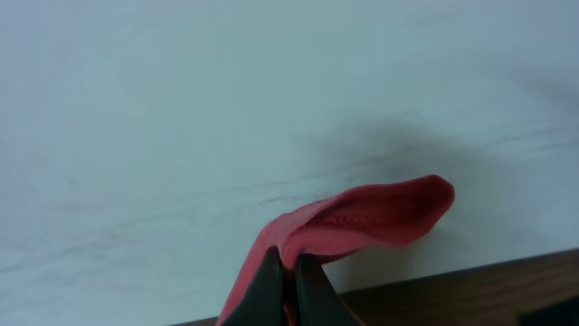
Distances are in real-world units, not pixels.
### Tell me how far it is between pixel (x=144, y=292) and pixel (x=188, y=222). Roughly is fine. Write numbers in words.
eleven centimetres

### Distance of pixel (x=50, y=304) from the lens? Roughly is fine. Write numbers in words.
twenty-eight centimetres

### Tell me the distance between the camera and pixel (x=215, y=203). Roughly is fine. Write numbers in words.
twenty centimetres

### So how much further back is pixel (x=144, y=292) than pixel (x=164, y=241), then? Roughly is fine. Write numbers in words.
five centimetres

